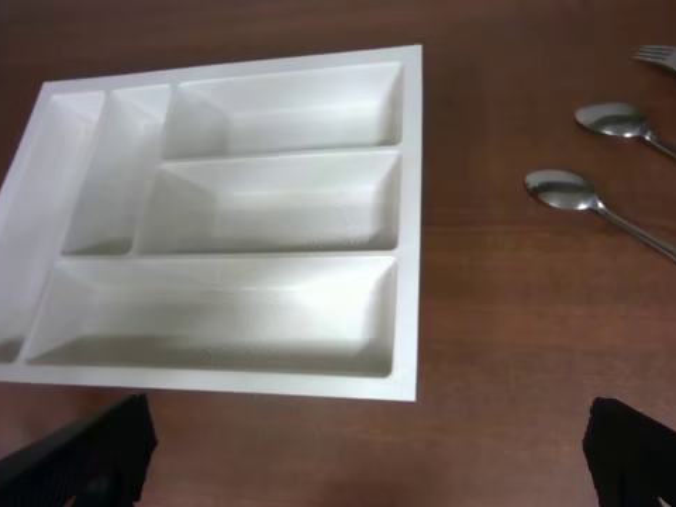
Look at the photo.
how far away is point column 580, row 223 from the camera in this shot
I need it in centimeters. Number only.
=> 38.8
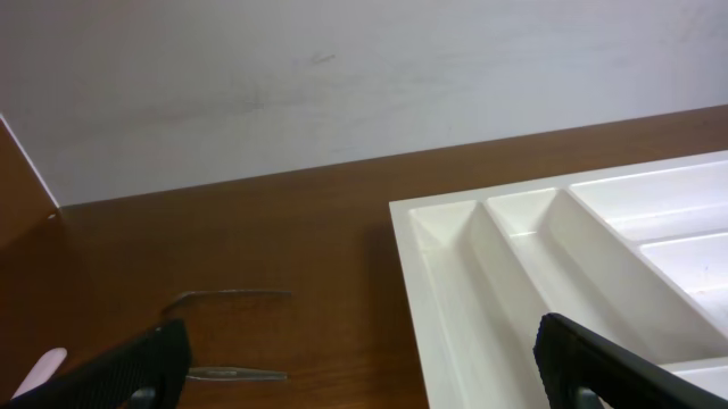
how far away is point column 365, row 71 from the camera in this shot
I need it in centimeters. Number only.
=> 55.0
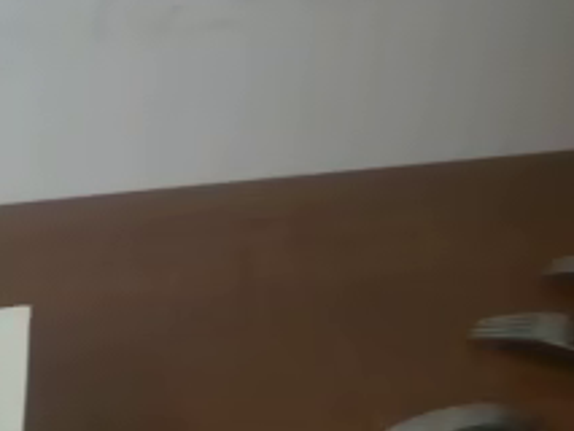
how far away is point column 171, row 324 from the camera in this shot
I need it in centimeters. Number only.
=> 47.0
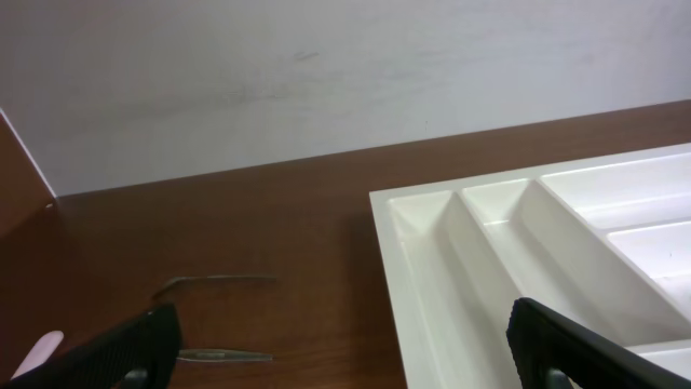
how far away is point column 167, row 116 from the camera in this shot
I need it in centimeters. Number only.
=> 58.2
